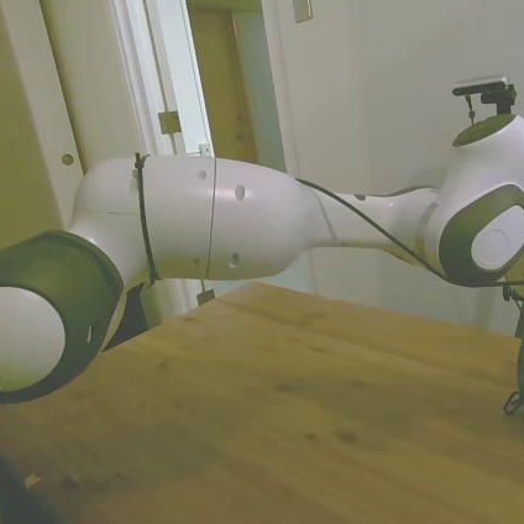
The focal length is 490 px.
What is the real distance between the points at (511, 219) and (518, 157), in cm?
6.2
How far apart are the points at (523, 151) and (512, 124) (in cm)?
2.9
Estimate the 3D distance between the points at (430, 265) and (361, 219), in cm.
9.8
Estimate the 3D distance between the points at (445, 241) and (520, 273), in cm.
20.5
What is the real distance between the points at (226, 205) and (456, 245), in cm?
21.7
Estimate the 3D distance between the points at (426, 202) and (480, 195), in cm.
6.8
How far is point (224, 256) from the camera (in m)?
0.397
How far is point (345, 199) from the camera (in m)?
0.547
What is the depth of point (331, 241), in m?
0.542
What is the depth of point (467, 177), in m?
0.477
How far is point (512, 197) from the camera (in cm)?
46.1
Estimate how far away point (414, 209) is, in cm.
53.5
